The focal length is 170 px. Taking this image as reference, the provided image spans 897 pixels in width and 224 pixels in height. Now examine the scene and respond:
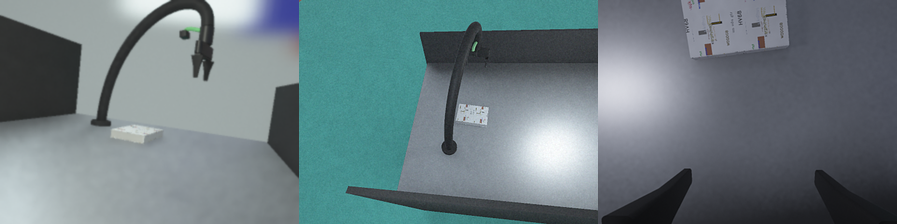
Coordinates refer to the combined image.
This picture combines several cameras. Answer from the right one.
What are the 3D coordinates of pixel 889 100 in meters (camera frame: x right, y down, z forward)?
(0.292, -0.024, 0.360)

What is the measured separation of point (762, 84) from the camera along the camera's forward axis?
0.368m

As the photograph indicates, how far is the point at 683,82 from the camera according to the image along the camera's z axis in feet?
1.236

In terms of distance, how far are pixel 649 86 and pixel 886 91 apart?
0.498 m

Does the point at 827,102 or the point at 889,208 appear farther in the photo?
the point at 889,208

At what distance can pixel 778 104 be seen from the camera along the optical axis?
37.3cm

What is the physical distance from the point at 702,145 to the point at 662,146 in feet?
0.306

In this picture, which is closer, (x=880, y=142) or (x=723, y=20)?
(x=723, y=20)

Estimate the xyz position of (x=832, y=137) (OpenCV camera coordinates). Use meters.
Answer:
(0.184, 0.054, 0.379)

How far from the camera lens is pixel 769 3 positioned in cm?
31.7

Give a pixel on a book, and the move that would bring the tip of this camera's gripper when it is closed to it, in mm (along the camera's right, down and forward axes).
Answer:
(734,26), offset (-28, -214, 177)

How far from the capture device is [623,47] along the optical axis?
1.216ft

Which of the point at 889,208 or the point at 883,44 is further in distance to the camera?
the point at 889,208

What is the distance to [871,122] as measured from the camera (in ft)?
1.212

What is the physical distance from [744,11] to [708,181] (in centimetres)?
37.3

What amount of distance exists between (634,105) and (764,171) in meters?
0.330

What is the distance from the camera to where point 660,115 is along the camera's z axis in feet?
1.284

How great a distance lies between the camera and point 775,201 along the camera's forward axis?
41.1cm
